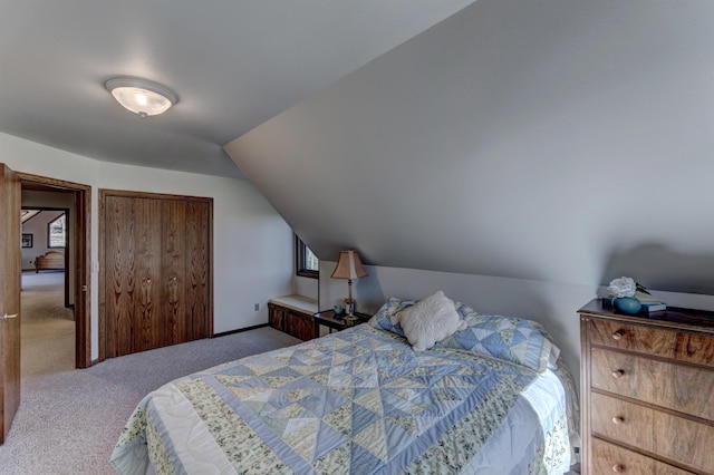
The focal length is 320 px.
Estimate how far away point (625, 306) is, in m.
1.621
